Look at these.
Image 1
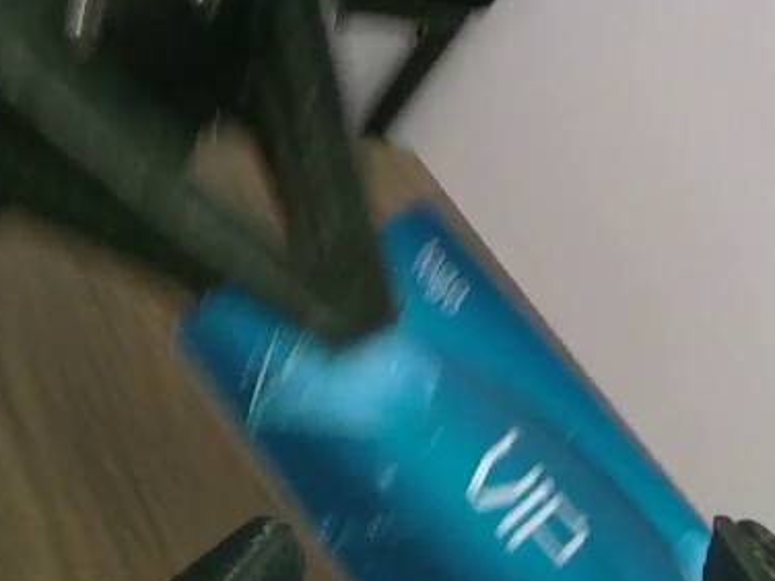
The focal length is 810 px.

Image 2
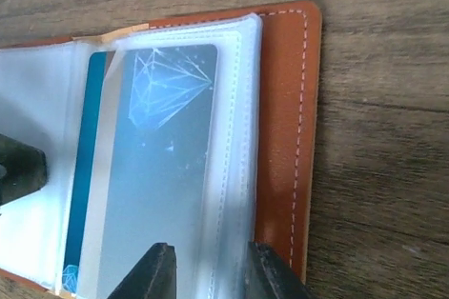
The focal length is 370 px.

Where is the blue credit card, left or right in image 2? Left.
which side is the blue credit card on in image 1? Right.
